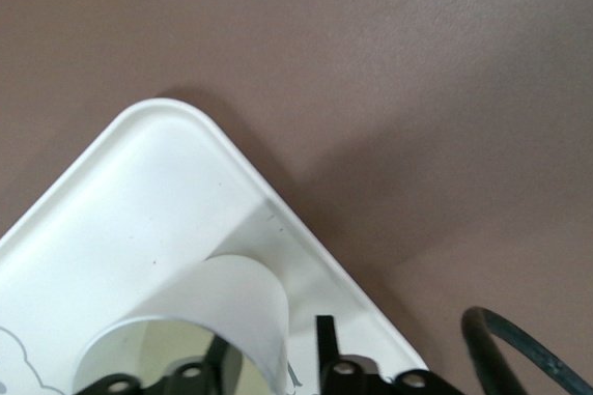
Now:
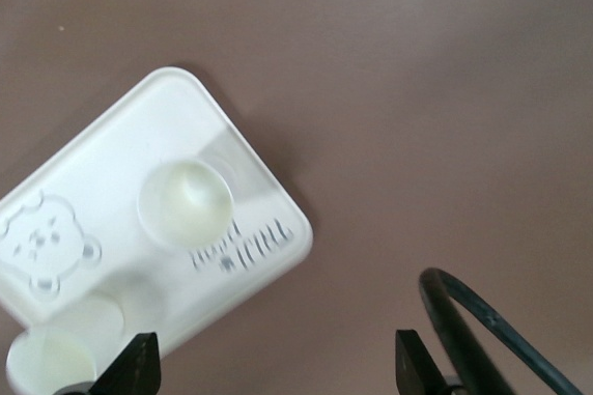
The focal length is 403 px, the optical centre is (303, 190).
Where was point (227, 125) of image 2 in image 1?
[266, 198]
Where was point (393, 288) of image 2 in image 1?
out of view
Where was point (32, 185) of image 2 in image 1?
out of view
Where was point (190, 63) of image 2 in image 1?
[190, 88]
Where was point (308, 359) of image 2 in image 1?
out of view
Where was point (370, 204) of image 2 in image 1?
[549, 330]
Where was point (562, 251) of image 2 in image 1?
out of view
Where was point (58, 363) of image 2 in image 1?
out of view
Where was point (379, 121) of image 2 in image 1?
[569, 171]
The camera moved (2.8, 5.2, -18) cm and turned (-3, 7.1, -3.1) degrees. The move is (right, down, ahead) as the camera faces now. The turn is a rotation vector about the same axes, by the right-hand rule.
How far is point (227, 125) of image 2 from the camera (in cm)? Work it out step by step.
In image 1: (266, 198)
Lens distortion: small
Without the rotation = (266, 198) rotated by (3, -7.1, 3.1) degrees = (215, 173)
Disparity in y = 173 - 125 = 48 px
Pixels from centre = 173 - 190 = -17 px
Depth = (focal length * move down - pixels from centre * move ahead) / disparity = (403 * 5.2 - (-17) * (-18)) / 48 = (2095.6 - 306) / 48 = 1789.6 / 48 = 37.3 cm
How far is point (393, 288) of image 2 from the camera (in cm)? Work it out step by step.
In image 1: out of view, so can't triangulate
Estimated depth ≈ 42.0 cm
